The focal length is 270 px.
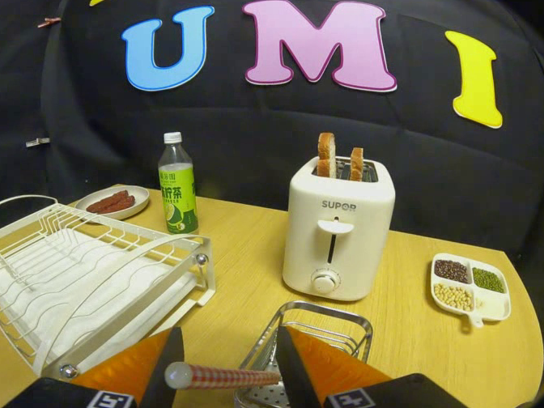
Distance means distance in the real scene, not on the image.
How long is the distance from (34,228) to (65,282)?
11.87 inches

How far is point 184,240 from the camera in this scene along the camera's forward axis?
0.952 ft

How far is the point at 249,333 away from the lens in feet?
0.851

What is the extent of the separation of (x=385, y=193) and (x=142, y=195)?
22.63 inches

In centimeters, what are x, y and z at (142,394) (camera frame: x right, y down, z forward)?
(-4.3, 7.6, 6.0)

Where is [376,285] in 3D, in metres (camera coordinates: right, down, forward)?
(0.153, 0.129, 0.345)

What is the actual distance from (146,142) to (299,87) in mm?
463

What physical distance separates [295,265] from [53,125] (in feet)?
3.370

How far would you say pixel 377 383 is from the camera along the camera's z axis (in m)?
0.073

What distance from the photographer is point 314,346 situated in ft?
0.361

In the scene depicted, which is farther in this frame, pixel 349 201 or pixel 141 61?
pixel 141 61

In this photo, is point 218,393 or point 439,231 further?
point 439,231

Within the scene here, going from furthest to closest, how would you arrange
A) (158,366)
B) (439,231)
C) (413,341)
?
(439,231), (413,341), (158,366)

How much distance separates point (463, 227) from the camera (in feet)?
1.810

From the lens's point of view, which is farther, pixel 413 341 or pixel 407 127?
pixel 407 127

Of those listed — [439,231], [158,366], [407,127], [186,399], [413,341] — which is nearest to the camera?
[158,366]

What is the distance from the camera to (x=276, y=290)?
1.102ft

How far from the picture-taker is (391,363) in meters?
0.212

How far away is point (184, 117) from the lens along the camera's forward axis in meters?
0.637

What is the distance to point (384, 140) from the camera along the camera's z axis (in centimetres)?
54.0

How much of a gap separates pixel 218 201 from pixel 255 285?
0.349 metres

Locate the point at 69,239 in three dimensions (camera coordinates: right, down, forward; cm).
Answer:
(-39.0, 7.1, 40.1)

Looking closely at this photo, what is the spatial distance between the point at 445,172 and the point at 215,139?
22.39 inches
